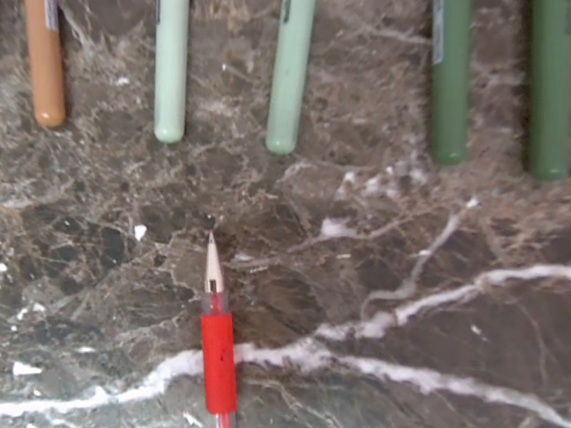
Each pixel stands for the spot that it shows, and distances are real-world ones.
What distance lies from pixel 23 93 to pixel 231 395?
123mm

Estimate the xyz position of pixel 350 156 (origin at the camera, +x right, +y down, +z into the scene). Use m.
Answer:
(0.020, -0.019, 0.171)

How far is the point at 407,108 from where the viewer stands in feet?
0.570

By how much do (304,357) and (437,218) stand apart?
0.063 meters

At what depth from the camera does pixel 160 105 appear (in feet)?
0.514

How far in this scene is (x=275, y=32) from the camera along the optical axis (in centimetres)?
17.0

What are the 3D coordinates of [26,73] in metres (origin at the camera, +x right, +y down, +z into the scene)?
(-0.095, -0.048, 0.160)

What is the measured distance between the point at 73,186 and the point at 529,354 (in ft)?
0.535

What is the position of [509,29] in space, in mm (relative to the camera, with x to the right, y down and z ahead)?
(74, -59, 178)

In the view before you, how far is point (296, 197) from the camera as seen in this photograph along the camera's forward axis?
0.554 ft

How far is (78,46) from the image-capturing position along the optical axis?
16.2 centimetres

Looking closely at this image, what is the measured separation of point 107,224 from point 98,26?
6.7 cm

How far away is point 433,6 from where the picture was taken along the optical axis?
0.577 ft

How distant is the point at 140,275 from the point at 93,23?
8.7 cm

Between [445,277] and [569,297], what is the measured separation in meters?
0.040

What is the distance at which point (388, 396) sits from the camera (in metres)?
0.171

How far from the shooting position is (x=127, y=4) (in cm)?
16.4

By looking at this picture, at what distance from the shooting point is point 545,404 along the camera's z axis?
0.176 meters
